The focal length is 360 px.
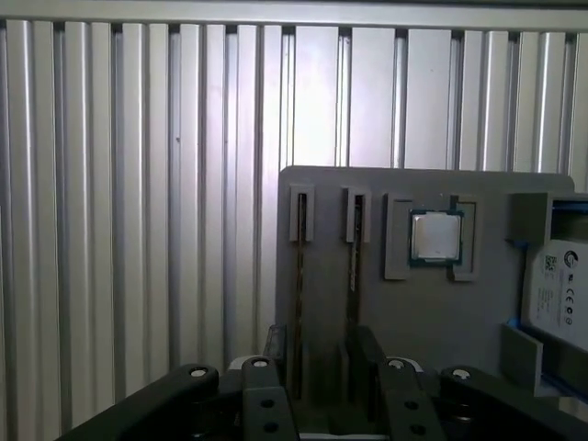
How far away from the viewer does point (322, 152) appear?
0.252 meters

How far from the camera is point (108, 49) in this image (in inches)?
9.72

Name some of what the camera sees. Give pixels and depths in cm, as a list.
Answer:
- grey fixture (412, 322): 25.3 cm
- square silver processor (437, 237): 23.7 cm
- hard drive (557, 290): 21.6 cm
- ribbed metal table (139, 184): 25.3 cm

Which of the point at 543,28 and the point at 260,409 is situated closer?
the point at 260,409

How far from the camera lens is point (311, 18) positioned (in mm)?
247

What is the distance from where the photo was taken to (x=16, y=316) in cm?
25.7

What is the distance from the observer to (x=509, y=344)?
24.4 centimetres

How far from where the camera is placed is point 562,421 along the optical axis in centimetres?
8.4

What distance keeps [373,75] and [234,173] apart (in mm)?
117

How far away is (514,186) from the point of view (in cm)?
24.7

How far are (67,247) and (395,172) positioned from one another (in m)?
0.236

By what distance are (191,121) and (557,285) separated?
25.6 cm

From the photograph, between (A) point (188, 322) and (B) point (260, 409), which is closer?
(B) point (260, 409)

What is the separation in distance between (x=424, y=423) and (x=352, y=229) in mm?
155

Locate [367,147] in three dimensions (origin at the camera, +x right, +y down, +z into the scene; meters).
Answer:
(0.051, -0.054, 0.252)

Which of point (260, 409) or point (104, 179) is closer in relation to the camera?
point (260, 409)

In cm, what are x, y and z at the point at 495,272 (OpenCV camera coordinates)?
(14.0, 3.3, 25.1)

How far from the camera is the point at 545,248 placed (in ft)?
0.744
